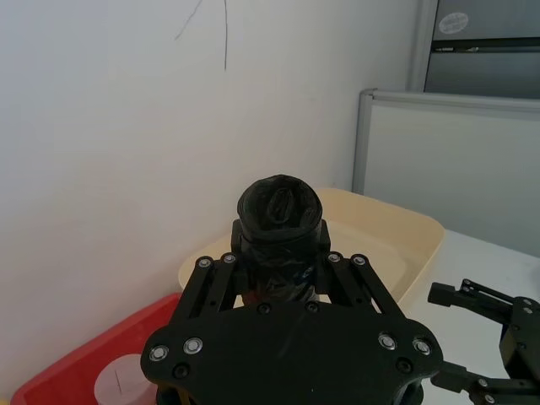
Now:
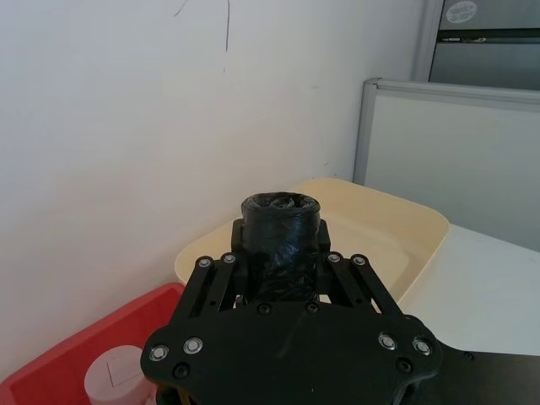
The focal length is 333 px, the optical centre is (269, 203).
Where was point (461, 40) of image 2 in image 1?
[454, 49]
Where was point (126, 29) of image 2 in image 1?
[131, 53]
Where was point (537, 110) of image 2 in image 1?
[528, 119]
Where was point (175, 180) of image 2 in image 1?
[178, 194]
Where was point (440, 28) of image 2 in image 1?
[434, 38]
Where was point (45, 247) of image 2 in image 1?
[56, 261]
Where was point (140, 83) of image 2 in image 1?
[144, 103]
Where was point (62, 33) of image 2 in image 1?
[72, 60]
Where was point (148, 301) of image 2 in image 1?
[153, 311]
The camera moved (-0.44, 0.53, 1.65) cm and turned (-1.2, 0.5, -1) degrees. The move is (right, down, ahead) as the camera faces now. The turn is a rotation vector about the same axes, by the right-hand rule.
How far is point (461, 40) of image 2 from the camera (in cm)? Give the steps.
In image 1: (454, 49)
Lens distortion: small
With the camera's turn undone = (454, 49) rotated by (1.2, -0.5, 1) degrees = (455, 44)
Parallax in x = 455 - 461 = -6 px, too small to triangulate
Depth by eye ≈ 81.2 cm
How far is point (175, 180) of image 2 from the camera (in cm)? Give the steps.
In image 1: (178, 194)
Lens distortion: small
With the camera's turn undone = (178, 194) rotated by (1.2, -0.5, 1) degrees = (175, 185)
Parallax in y = 185 - 180 = 5 px, too small to triangulate
Depth by eye ≈ 45.5 cm
